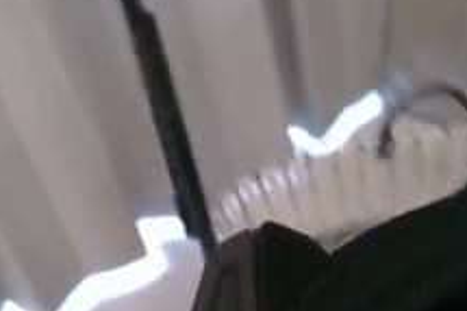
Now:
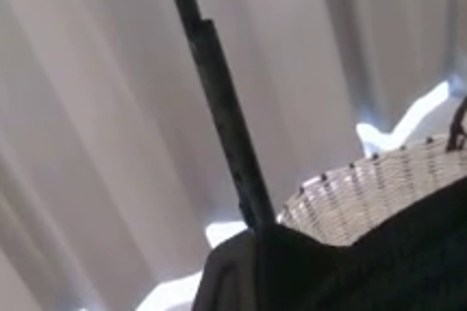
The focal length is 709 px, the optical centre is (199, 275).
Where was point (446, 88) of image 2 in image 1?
[378, 99]
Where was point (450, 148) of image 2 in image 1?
[379, 156]
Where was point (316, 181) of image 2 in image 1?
[249, 180]
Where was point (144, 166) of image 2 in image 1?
[80, 159]
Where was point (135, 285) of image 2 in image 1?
[65, 277]
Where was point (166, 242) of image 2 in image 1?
[98, 234]
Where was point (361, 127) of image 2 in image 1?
[293, 130]
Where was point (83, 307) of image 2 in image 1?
[10, 297]
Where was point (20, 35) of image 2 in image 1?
out of view
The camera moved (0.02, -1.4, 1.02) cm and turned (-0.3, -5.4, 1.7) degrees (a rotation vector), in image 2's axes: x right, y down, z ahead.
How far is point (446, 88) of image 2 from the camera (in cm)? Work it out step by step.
Same point in image 1: (378, 99)
Lens distortion: small
Without the rotation = (378, 99) rotated by (0.3, 5.4, -1.7) degrees = (446, 84)
Disparity in y = 84 − 88 = -4 px, too small to triangulate
Depth ≈ 174.5 cm
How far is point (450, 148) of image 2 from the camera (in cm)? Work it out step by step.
Same point in image 1: (379, 156)
Lens distortion: small
Without the rotation = (379, 156) rotated by (0.3, 5.4, -1.7) degrees = (448, 142)
Disparity in y = 142 − 148 = -6 px, too small to triangulate
Depth ≈ 92.5 cm
